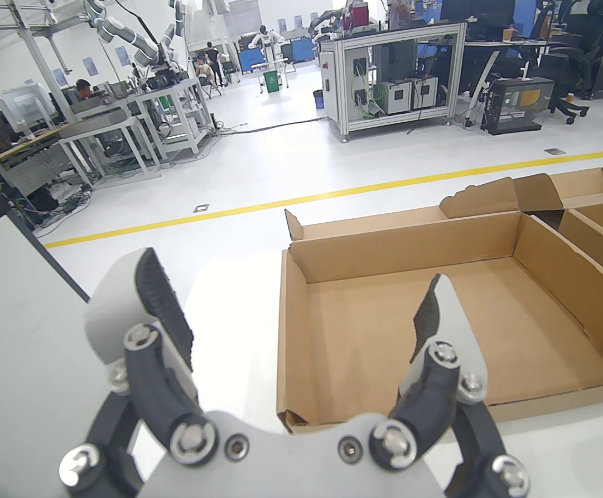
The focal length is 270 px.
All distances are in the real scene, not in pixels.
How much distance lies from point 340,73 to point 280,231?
73.01 inches

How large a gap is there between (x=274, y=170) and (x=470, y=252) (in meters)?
2.540

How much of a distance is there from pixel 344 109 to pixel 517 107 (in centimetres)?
163.7

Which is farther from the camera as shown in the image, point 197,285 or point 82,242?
point 82,242

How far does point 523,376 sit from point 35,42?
486.8cm

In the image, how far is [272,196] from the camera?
2.310 meters

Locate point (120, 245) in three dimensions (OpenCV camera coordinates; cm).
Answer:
(-146.2, -3.2, 208.0)

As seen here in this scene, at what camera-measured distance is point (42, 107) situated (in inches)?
117.04

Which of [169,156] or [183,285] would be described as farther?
[169,156]

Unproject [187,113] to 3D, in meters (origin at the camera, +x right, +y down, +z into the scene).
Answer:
(-1.474, -1.762, 3.438)

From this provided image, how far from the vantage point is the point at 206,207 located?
2.346 meters

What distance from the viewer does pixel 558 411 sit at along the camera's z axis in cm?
20.9

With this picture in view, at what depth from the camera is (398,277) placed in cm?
37.3

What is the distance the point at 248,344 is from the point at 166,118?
4042 mm

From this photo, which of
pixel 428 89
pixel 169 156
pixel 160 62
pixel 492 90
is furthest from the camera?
pixel 169 156

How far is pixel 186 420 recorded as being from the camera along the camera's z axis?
60 millimetres

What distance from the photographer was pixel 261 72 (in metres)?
6.007

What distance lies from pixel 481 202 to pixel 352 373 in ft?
1.151

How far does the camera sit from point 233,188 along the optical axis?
8.387ft

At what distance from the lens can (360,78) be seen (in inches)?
108.91

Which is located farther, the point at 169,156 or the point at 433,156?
the point at 169,156

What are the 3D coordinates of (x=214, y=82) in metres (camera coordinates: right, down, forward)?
(-1.862, -3.553, 5.706)

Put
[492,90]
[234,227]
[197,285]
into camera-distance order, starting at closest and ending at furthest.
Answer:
[197,285], [234,227], [492,90]
